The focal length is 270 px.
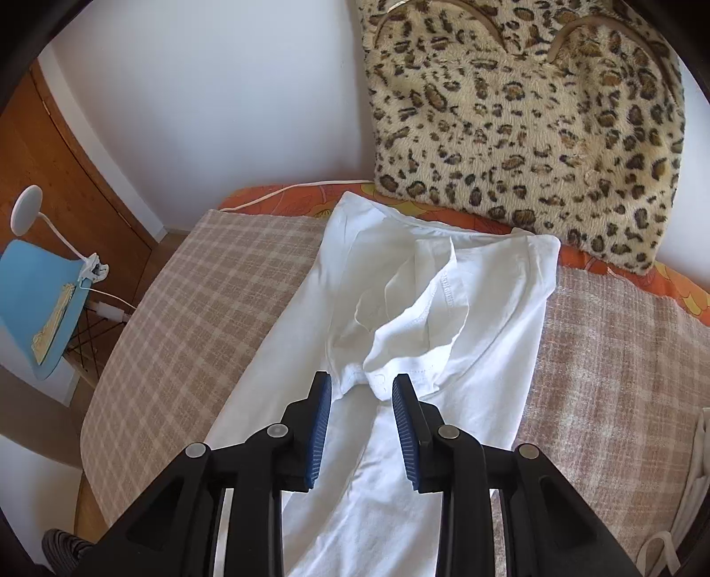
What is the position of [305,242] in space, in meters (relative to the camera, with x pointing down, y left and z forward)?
(-0.080, 0.062, 0.313)

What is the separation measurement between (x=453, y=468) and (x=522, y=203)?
259 mm

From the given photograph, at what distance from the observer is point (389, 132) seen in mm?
263

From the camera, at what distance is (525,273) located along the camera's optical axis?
199 mm

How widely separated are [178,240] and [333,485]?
4.525ft

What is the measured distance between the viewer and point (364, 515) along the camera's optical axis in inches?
5.54

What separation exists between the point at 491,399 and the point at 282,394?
15.3cm

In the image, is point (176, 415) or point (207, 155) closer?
point (176, 415)

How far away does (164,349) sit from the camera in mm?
283

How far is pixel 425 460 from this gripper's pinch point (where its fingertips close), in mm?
59

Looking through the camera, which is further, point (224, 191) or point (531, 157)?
point (224, 191)

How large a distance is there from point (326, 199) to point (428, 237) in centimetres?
17.0

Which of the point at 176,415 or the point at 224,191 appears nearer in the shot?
the point at 176,415

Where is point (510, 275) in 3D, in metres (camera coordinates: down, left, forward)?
(-0.030, -0.128, 0.209)

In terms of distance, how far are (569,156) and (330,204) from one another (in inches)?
11.63

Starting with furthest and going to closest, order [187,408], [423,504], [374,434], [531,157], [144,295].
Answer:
[144,295], [187,408], [531,157], [374,434], [423,504]

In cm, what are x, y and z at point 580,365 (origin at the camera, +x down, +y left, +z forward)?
(4.3, -17.2, 16.1)

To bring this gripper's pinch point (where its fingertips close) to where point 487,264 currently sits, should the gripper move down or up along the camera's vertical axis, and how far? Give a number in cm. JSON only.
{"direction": "up", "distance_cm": 7.7}

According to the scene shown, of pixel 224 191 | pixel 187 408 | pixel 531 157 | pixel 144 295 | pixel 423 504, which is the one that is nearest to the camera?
pixel 423 504

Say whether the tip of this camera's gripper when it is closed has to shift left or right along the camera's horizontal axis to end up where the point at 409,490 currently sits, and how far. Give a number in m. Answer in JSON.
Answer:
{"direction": "right", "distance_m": 0.031}

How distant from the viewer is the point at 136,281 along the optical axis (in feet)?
3.749

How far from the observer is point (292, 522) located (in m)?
0.145

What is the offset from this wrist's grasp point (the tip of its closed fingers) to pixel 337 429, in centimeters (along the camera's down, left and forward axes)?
(4.5, 1.5, 4.8)

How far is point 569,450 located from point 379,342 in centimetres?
16.1

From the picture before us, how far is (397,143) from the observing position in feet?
0.873

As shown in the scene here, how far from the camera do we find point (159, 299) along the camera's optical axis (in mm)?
341

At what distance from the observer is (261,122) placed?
1.378ft
